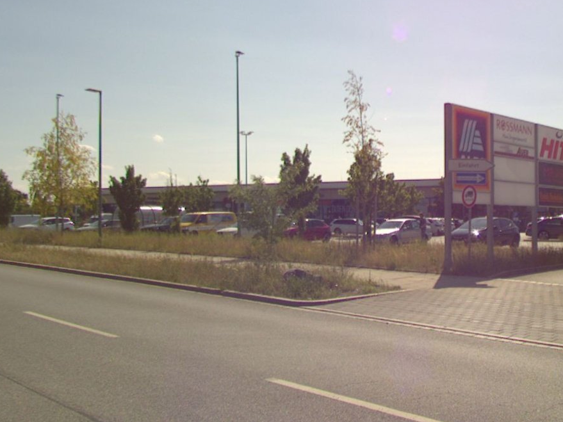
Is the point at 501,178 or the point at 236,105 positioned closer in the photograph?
the point at 501,178

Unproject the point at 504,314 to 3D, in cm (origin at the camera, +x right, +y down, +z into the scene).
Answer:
(363, 163, 1003)

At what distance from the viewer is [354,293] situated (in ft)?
41.6

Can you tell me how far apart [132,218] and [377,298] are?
33.7 meters

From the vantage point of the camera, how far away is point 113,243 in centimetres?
3020

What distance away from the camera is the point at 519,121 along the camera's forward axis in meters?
20.0

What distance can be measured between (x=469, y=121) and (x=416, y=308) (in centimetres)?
912

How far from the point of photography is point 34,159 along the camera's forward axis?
3812 cm

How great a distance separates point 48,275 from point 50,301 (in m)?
6.76

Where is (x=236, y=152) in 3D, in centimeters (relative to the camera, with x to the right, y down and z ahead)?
(-237, -315, 3610)

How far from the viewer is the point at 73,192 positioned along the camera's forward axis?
37.5 metres

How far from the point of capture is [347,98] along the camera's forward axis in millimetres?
21819

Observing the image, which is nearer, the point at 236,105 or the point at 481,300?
the point at 481,300

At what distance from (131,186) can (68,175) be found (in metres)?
4.86

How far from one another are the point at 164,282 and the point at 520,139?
12.1 meters

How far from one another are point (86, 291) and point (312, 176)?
19.2 metres

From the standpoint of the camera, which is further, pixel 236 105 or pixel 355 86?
pixel 236 105

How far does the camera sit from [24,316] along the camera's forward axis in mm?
10197

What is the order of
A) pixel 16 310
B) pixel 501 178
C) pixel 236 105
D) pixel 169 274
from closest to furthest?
pixel 16 310 < pixel 169 274 < pixel 501 178 < pixel 236 105

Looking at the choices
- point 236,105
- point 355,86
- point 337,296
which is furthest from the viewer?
point 236,105

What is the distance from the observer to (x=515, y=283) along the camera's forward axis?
14.1 metres

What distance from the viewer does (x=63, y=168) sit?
37616mm

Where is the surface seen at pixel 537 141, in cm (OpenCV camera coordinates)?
(870, -230, 2079)
